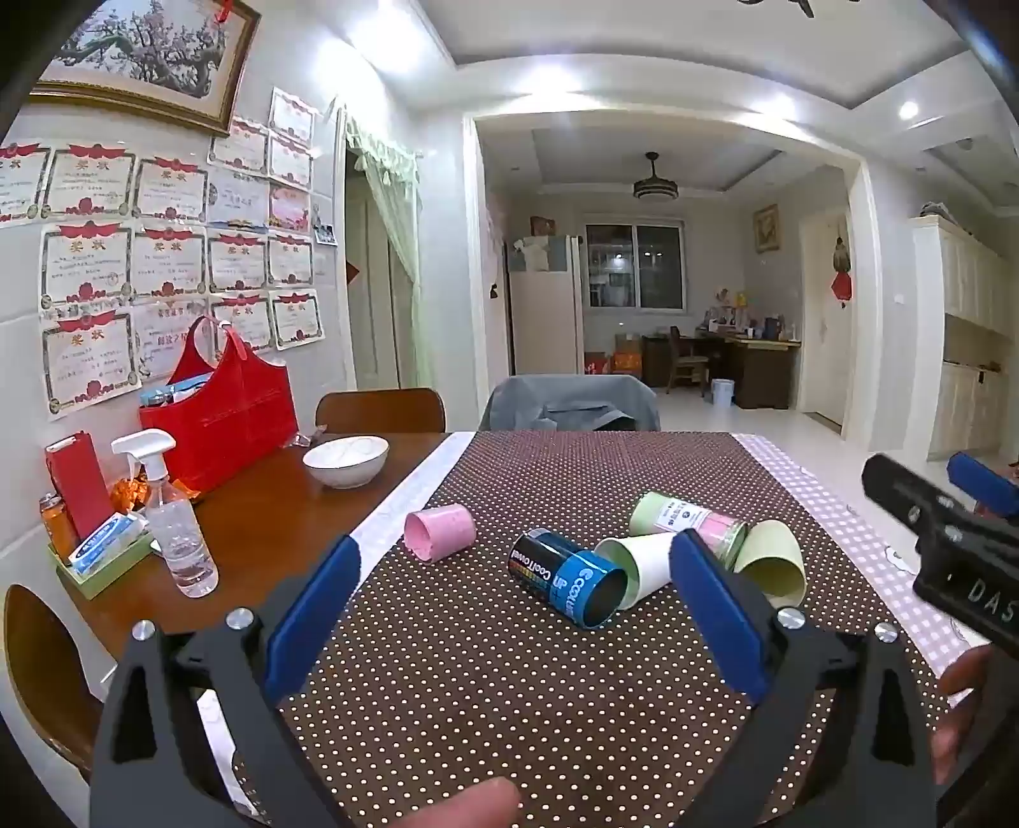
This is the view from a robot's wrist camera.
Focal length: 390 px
1. The spray bottle — depth? Reply in plain English.
That's 0.350 metres.
2. Do you know how wide the small pink cup is? Reply in plain English.
It measures about 0.060 metres.
3. Estimate the camera's range to the grey cover. Reply in plain English.
1.143 metres or so.
4. Which of these two is further from the camera: the small pink cup, the red bag at (239,418)? Reply in plain English.
The farther one is the red bag.
